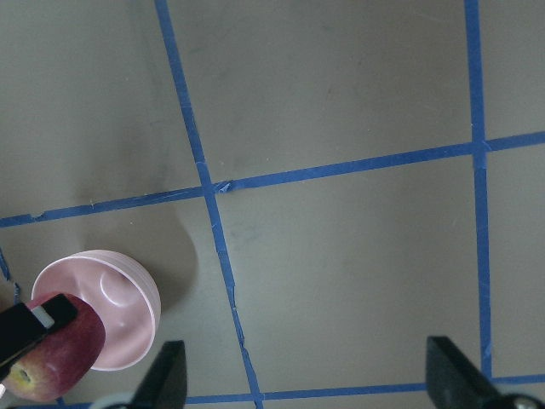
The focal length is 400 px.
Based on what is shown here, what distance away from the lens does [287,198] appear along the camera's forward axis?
0.358 m

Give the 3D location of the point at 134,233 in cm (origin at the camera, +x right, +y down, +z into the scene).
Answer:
(-13.7, 2.8, 39.0)

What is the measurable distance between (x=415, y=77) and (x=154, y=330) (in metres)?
0.312

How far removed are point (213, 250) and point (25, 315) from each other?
169 mm

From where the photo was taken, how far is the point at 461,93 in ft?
1.027

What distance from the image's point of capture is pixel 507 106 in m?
0.312

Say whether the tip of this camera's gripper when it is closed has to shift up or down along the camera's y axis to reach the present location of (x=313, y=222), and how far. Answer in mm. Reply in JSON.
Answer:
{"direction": "up", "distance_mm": 42}

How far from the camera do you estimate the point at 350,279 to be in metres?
0.374

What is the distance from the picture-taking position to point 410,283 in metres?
0.368

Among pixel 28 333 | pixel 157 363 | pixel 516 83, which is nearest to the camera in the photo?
pixel 157 363

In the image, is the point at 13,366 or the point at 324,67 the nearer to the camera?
the point at 13,366

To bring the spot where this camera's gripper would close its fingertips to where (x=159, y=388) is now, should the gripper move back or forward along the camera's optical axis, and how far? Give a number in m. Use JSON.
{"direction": "back", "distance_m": 0.047}

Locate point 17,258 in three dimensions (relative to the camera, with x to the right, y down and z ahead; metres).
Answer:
(-0.271, 0.056, 0.417)

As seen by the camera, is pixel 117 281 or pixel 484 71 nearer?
pixel 484 71

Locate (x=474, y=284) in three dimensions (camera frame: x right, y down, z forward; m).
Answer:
(0.184, 0.071, 0.360)

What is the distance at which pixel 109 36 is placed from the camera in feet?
1.095

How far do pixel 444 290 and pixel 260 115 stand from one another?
0.233m

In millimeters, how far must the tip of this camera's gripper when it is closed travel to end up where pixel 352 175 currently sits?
210

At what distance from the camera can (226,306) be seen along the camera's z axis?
0.401m

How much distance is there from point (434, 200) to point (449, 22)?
0.464 feet

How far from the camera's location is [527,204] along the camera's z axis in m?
0.333

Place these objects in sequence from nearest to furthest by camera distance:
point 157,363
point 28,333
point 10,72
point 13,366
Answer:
point 157,363 < point 28,333 < point 13,366 < point 10,72

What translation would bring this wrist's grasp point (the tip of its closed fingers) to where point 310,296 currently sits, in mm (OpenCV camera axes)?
(24, 30, 224)

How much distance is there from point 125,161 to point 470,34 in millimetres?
308

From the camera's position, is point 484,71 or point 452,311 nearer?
point 484,71

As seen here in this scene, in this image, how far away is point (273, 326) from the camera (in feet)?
1.317

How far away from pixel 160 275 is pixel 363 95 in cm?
25.9
